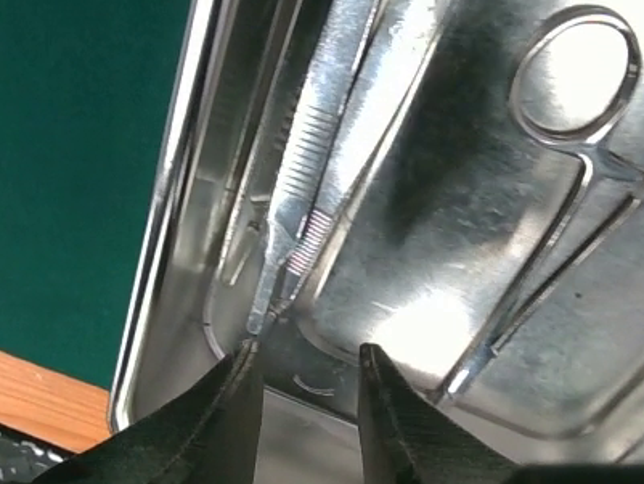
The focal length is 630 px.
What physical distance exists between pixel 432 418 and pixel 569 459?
113mm

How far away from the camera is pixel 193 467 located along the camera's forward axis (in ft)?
0.25

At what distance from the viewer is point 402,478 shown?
7.2 centimetres

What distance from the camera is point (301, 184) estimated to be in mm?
154

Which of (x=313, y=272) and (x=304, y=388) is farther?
(x=304, y=388)

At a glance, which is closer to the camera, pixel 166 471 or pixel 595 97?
pixel 166 471

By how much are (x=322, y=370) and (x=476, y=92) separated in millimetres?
94

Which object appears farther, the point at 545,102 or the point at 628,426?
the point at 628,426

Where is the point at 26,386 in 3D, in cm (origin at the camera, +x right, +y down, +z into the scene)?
(-10.9, 5.4, 22.9)

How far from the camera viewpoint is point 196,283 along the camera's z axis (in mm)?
175

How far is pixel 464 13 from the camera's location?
128 millimetres

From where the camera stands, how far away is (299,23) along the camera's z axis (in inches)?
5.30

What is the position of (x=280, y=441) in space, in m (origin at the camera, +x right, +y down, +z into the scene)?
(-0.014, 0.067, 0.207)

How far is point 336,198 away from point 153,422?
7.8cm

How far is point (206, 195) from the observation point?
0.521 feet

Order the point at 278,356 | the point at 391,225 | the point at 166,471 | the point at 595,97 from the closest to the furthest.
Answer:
the point at 166,471 → the point at 595,97 → the point at 391,225 → the point at 278,356

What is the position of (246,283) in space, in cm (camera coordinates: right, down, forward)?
(-2.1, 1.2, 17.4)

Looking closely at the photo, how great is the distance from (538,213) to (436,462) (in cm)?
8.5

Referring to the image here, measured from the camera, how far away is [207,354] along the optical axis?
19.0cm

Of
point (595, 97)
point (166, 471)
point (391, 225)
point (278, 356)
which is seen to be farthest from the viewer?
point (278, 356)

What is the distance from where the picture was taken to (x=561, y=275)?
6.06 inches

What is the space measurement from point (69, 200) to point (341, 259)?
3.03 inches

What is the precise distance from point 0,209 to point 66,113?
1.64 inches
